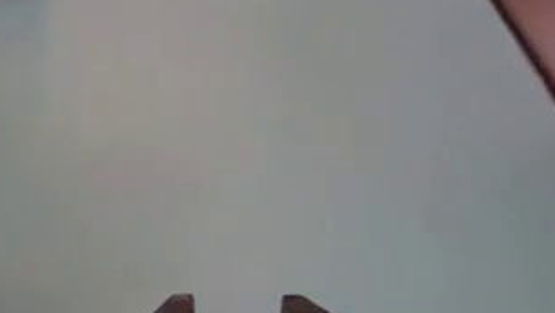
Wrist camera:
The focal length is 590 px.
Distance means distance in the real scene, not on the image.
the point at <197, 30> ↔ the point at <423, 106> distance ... 14.7 centimetres
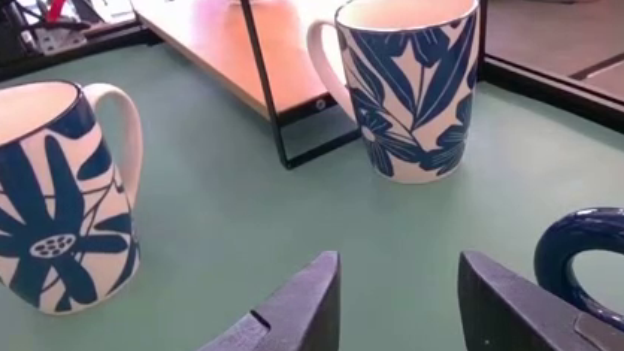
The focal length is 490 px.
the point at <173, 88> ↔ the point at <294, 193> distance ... 26.9 centimetres
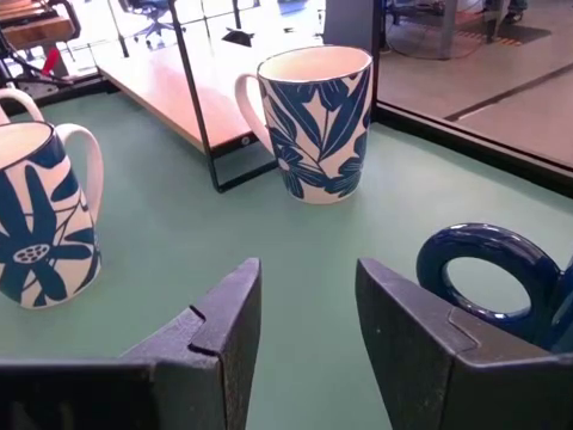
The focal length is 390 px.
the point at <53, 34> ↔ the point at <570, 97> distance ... 287.3 centimetres
